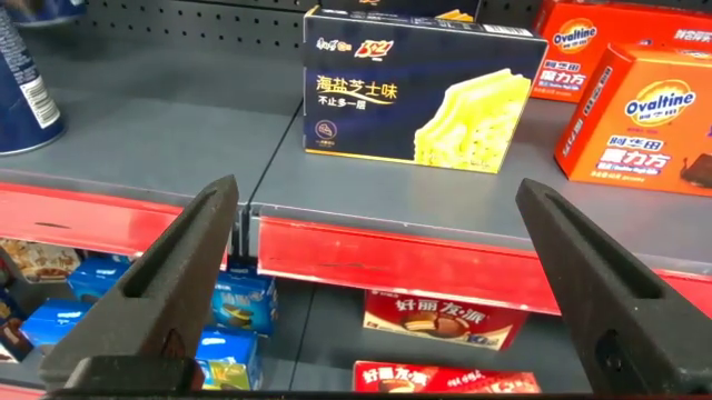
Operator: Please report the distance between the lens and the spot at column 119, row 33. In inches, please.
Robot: 19.0 inches or so.
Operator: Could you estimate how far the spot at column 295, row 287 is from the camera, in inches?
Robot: The depth is 28.3 inches.
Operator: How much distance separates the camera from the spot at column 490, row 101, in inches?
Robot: The camera is 11.2 inches from the spot at column 490, row 101.
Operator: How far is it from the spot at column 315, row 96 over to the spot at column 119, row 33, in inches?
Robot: 14.4 inches or so.
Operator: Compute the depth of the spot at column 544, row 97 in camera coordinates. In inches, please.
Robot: Looks like 17.8 inches.
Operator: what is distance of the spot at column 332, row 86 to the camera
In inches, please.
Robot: 11.5 inches.
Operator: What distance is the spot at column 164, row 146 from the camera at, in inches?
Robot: The spot at column 164, row 146 sits about 12.3 inches away.
